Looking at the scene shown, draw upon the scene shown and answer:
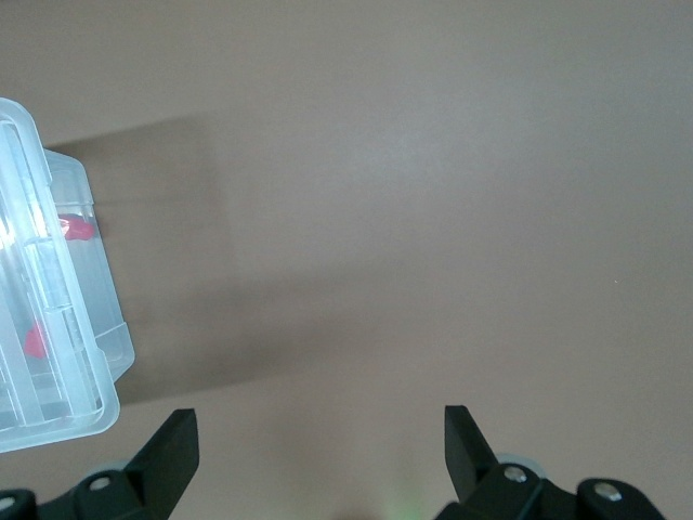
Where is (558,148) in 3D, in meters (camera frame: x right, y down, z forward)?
(0.307, -0.166, 0.612)

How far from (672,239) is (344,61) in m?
0.559

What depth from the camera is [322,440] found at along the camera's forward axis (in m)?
0.689

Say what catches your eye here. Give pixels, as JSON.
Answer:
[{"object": "clear box", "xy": [65, 325]}]

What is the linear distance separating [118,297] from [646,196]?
825 mm

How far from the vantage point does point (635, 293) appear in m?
0.640

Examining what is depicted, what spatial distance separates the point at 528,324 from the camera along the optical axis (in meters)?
0.652

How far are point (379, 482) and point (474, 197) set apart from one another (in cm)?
49.1

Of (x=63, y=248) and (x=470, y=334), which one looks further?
(x=470, y=334)

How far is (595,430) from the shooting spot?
2.218ft

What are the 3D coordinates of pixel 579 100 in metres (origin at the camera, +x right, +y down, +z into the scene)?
(0.334, -0.234, 0.601)

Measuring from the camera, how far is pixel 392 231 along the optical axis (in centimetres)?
63.7

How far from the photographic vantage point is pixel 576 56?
59.3cm

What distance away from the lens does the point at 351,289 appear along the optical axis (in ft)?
2.139

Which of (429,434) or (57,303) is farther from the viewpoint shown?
(429,434)

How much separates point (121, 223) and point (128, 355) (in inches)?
8.16

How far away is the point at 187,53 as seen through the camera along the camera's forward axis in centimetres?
60.6

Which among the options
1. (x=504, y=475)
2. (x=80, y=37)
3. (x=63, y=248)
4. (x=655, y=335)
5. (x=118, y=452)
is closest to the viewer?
(x=504, y=475)
